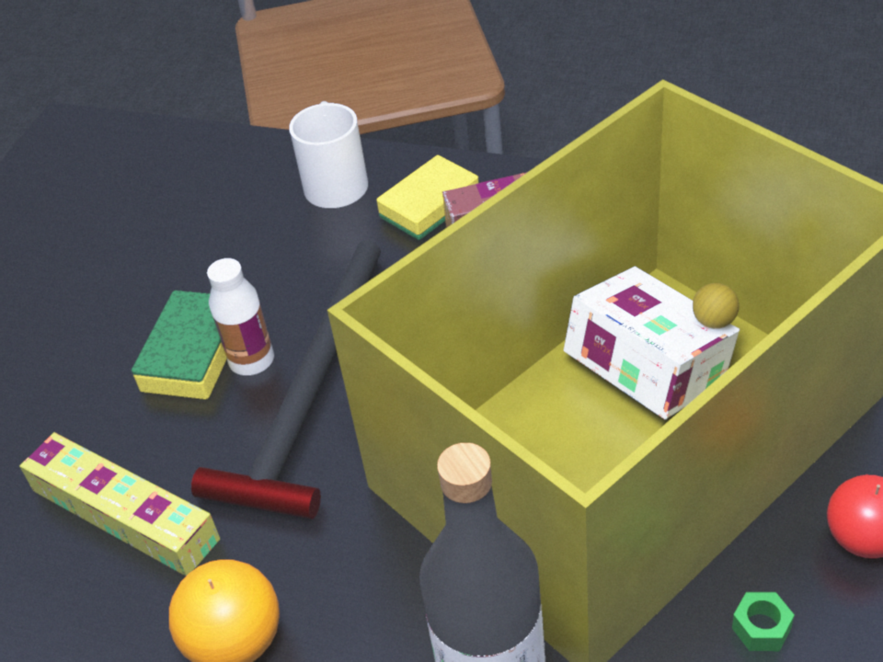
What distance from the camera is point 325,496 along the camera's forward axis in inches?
41.92

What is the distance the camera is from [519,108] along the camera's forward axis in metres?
2.803

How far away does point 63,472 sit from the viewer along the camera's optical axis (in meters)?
1.062

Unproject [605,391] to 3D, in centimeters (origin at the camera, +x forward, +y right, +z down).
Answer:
(111.3, 14.9, 5.5)

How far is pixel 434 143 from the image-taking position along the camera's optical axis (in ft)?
8.999

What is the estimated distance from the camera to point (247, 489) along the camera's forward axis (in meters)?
1.046

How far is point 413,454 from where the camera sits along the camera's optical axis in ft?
3.086

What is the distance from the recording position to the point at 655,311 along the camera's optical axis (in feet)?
3.545

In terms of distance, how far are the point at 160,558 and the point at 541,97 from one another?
1.995 metres

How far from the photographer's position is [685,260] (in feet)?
3.850

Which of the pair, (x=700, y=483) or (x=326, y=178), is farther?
(x=326, y=178)

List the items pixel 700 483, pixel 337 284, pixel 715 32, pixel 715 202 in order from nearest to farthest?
pixel 700 483 < pixel 715 202 < pixel 337 284 < pixel 715 32

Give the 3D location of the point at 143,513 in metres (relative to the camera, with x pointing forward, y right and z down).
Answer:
(1.023, -0.250, 0.153)

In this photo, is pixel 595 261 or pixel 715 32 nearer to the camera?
pixel 595 261

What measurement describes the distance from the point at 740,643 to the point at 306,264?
591 mm

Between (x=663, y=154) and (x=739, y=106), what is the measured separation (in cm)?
171.9

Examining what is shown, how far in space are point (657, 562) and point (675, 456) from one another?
114 mm

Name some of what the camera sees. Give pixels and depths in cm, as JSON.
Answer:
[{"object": "mug", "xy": [332, 161], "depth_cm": 129.0}, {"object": "bottle", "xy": [238, 319], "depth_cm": 112.0}]
